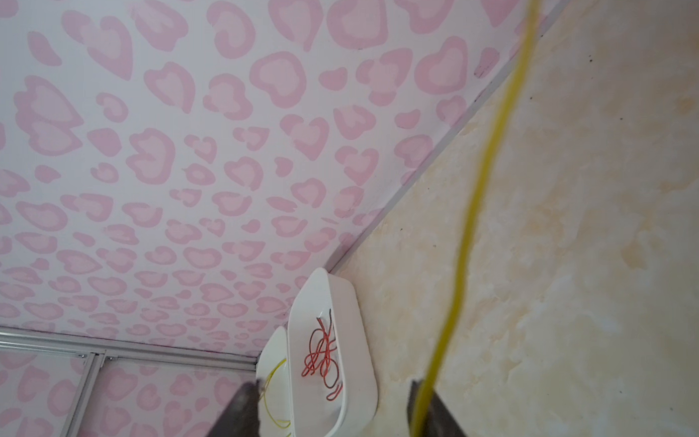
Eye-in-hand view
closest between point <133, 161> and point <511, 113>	Point <511, 113>.
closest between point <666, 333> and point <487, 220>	Point <666, 333>.
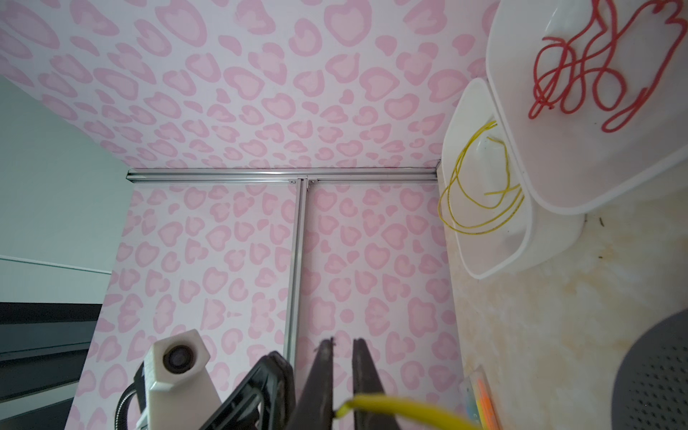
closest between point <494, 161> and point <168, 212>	Point <494, 161>.
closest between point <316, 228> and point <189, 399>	Point <189, 399>.
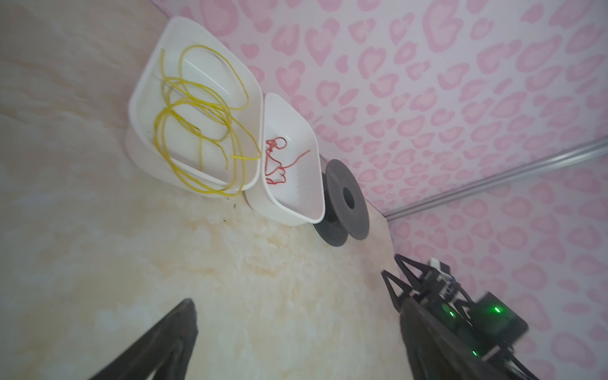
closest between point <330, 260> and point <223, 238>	Point <223, 238>.
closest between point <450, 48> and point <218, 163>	Point <218, 163>.
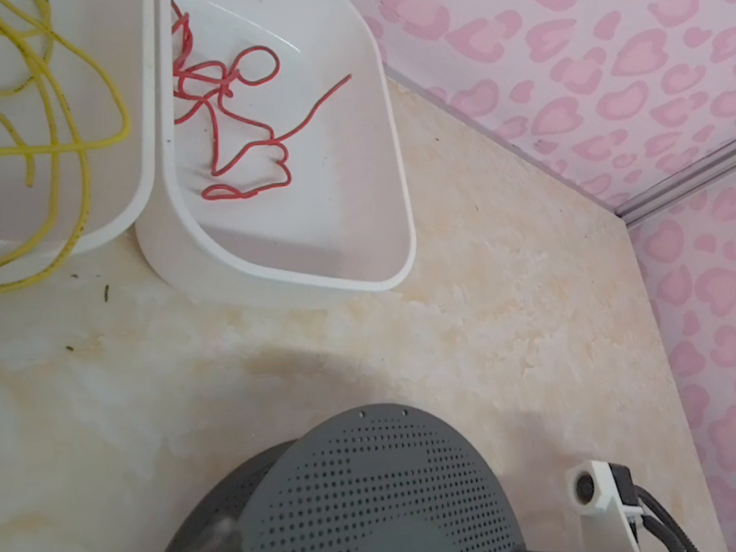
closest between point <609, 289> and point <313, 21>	Point <313, 21>.
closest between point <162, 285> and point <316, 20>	Point <162, 285>.
